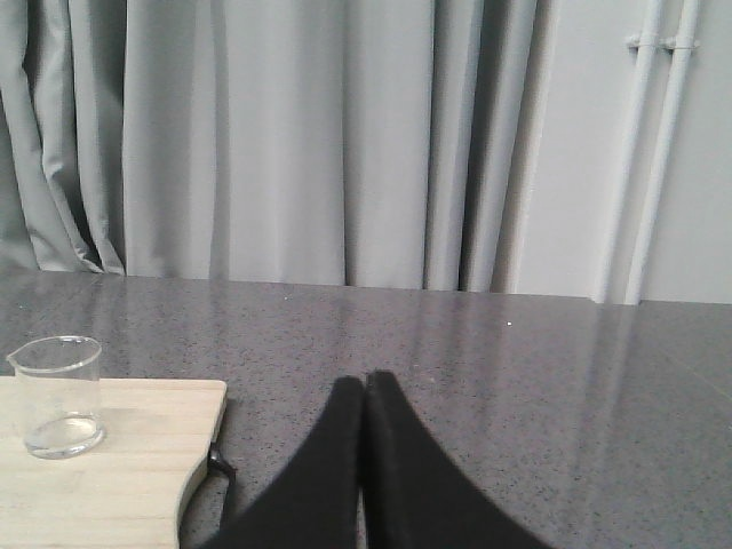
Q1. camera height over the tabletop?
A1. 23.6 cm

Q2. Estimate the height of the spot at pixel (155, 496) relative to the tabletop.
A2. 1.9 cm

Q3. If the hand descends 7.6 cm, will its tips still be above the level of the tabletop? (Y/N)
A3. Y

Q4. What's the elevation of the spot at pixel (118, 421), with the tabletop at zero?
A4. 1.8 cm

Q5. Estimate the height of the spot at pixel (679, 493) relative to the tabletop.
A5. 0.0 cm

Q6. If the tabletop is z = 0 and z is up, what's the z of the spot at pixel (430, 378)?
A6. 0.0 cm

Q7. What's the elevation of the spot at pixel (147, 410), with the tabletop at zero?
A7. 1.9 cm

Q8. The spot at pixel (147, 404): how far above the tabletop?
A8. 1.9 cm

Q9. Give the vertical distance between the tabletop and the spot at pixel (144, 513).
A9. 1.9 cm

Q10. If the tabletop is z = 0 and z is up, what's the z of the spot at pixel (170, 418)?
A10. 1.9 cm

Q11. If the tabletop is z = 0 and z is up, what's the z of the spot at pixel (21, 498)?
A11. 1.9 cm

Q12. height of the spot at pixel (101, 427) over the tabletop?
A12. 2.0 cm

